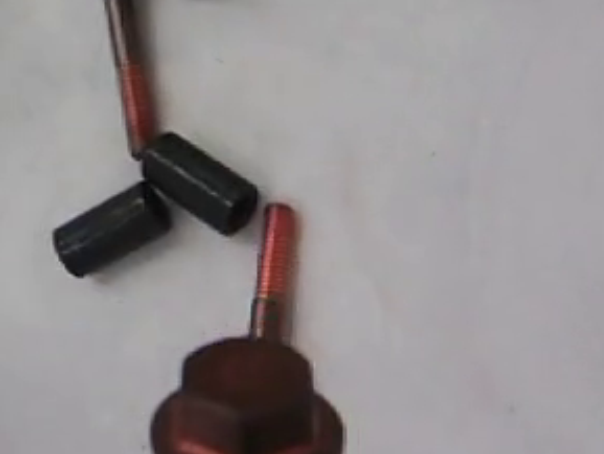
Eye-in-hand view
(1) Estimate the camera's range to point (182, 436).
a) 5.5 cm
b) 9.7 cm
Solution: b)
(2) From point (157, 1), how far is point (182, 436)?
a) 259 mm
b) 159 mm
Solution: a)
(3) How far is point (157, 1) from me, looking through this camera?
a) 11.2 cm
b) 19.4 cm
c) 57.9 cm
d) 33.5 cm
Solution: d)
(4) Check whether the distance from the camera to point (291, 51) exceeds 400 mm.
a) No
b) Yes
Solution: a)
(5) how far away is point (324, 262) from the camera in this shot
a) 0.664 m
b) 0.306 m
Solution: b)
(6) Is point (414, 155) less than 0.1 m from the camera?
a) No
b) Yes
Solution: a)
